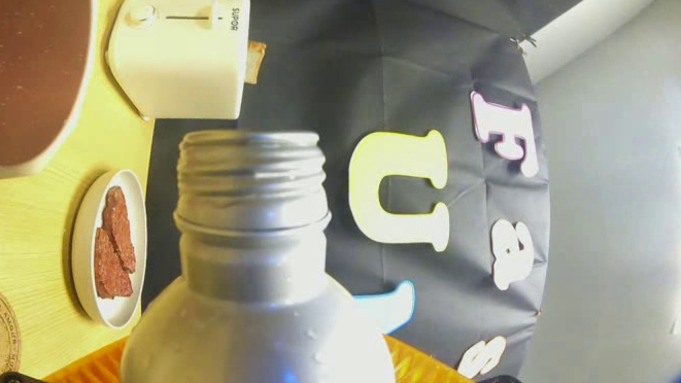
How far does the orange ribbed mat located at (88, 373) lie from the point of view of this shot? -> 6.7 cm
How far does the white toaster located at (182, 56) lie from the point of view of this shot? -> 29.1 cm
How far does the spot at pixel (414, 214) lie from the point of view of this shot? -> 83.2 cm
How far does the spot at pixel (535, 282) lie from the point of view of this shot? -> 106.7 cm
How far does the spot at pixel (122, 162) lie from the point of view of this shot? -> 37.2 cm
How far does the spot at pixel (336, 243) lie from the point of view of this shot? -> 72.9 cm
